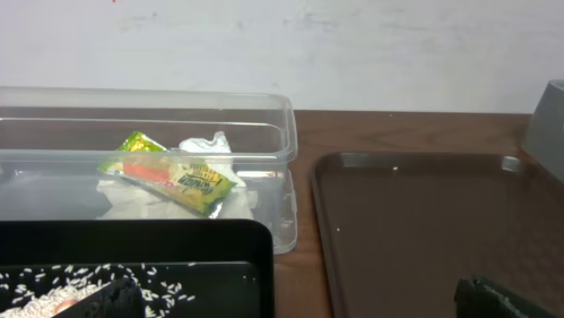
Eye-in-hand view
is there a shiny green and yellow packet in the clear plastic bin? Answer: yes, there is
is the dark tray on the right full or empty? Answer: the dark tray on the right looks empty.
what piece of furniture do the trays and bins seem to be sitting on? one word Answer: table
Work out how far point <286, 149> is from the camera's viewpoint. Report lengths in cm. Answer: The camera is 29.4 cm from point <286, 149>.
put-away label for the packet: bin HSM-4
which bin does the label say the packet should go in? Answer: bin HSM-4
Verify: point <346, 1> has smaller depth from the camera than point <252, 218>. (Y/N) Answer: N
Which has the larger distance to the camera, point <379, 156> or the black tray at <216, 245>? Answer: My answer is point <379, 156>.
